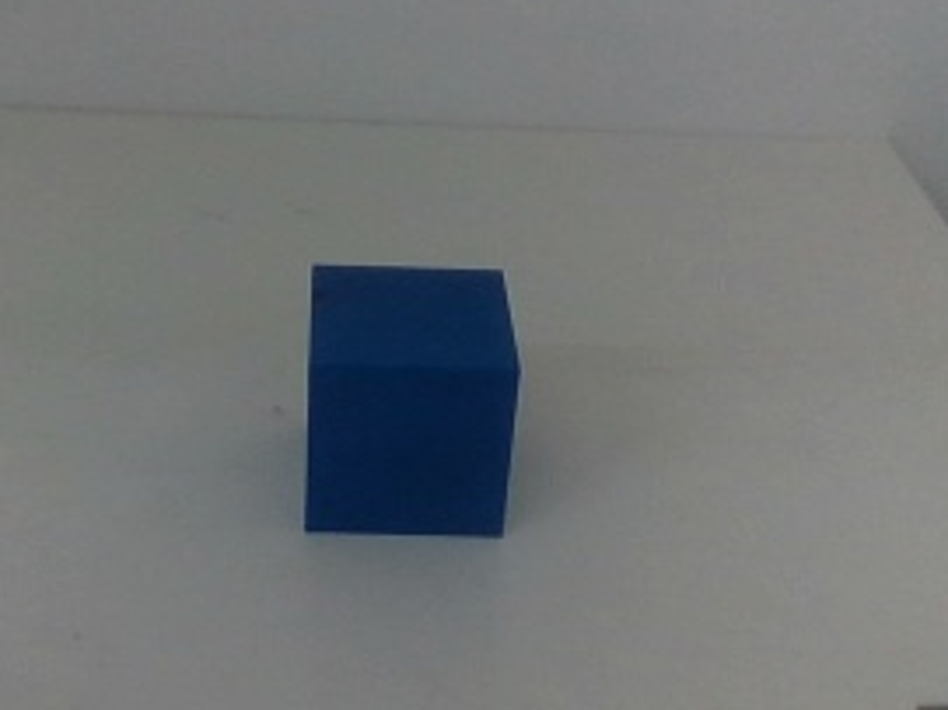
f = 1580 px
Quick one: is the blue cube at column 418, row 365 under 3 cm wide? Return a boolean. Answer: False
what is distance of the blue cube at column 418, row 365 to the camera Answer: 37.4 cm
